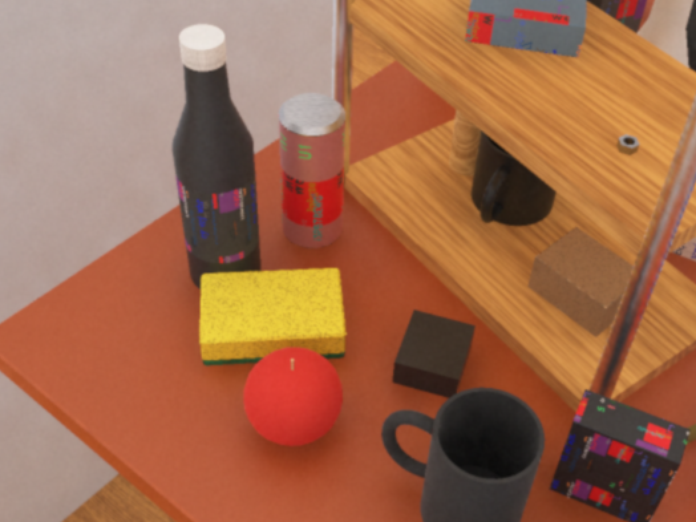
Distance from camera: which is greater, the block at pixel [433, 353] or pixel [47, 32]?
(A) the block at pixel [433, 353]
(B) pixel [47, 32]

(B)

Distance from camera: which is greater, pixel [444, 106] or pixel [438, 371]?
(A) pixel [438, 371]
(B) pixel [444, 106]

(B)

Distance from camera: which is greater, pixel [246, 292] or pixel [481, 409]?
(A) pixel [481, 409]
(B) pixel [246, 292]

(B)

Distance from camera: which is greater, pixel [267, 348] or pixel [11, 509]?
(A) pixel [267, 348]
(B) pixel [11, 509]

(B)

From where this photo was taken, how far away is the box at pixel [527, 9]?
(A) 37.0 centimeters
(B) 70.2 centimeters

(B)

